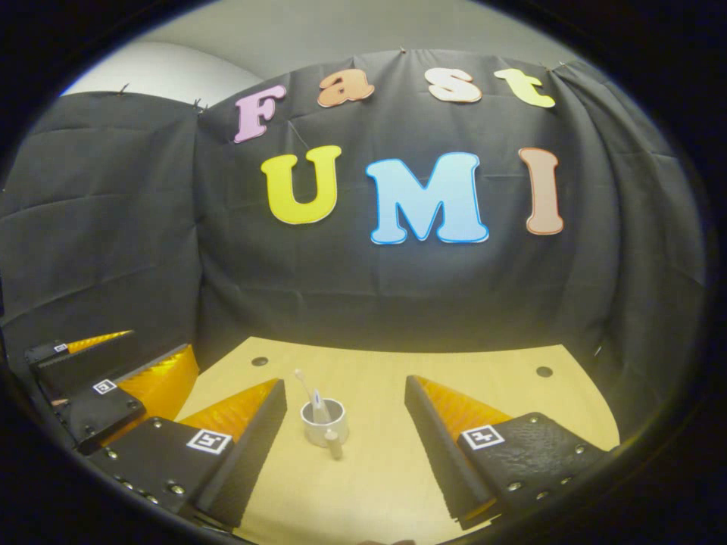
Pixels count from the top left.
depth to the spot at pixel x=292, y=456 = 28 centimeters.
the cup seen at x=318, y=431 z-depth = 31 centimeters.
depth to the desktop seen at x=465, y=382 = 51 centimeters.
the spot at pixel x=323, y=453 observed depth = 30 centimeters.
the spot at pixel x=337, y=395 z-depth = 48 centimeters.
the spot at pixel x=397, y=284 depth estimate = 66 centimeters.
estimated depth of the spot at pixel x=275, y=177 = 69 centimeters.
